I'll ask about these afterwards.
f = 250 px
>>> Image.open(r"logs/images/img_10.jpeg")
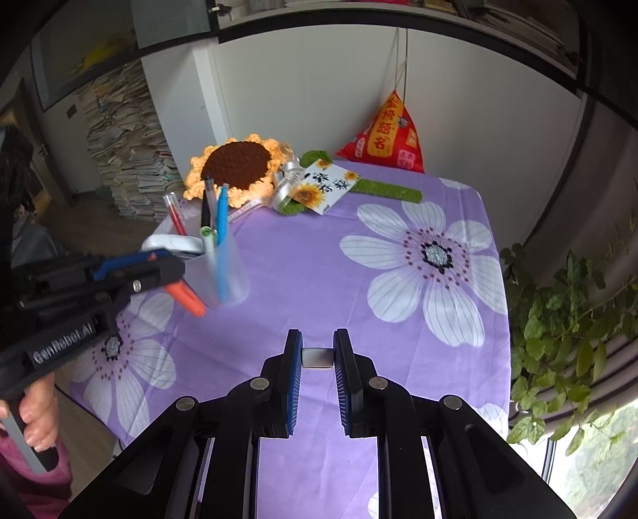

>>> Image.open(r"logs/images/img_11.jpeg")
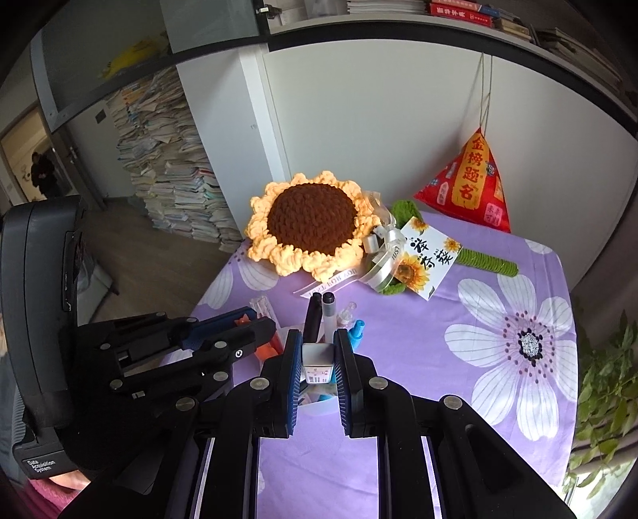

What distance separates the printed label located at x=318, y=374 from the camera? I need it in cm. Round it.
12 centimetres
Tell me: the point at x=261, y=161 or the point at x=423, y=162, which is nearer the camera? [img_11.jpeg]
the point at x=423, y=162
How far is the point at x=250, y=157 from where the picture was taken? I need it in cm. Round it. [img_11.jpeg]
62 centimetres
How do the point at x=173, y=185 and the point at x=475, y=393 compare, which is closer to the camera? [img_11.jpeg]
the point at x=475, y=393
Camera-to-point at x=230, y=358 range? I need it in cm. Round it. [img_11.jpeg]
12 centimetres
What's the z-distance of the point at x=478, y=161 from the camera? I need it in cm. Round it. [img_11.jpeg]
36 centimetres
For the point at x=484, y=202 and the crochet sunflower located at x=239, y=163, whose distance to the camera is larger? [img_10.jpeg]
the point at x=484, y=202
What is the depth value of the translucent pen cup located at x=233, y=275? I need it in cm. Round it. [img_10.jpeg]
26 centimetres
